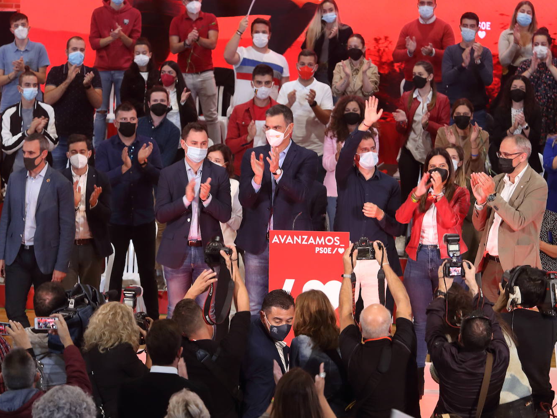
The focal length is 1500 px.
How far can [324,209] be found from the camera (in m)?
11.1

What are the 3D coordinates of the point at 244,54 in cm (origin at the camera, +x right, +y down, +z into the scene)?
(-37, -165, 1600)

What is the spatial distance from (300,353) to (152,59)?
351 inches

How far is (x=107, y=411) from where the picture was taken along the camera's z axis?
736 cm

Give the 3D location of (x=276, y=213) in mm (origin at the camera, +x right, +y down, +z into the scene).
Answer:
(-16, 31, 10102)

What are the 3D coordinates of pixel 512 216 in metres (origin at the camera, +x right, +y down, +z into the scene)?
(1.56, 0.05, 9.98)

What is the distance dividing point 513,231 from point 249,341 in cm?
343

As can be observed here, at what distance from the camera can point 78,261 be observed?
11.8 metres

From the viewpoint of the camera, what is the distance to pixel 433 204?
33.4 ft

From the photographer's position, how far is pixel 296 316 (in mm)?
7430

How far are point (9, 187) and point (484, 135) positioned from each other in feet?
15.6

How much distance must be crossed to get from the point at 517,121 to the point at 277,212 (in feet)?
15.1

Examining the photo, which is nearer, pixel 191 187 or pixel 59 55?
pixel 191 187

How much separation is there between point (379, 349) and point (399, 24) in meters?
11.8

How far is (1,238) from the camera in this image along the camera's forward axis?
1116 cm

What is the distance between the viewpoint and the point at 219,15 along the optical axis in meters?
18.6

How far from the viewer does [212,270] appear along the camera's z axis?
825 centimetres

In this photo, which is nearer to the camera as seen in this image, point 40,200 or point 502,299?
point 502,299

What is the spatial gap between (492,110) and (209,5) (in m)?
4.72

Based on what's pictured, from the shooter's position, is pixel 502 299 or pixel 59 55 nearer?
pixel 502 299

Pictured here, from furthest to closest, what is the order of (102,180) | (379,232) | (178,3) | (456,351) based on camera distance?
(178,3) > (102,180) > (379,232) > (456,351)

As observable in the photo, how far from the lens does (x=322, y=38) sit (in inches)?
631

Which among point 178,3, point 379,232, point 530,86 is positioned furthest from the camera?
point 178,3
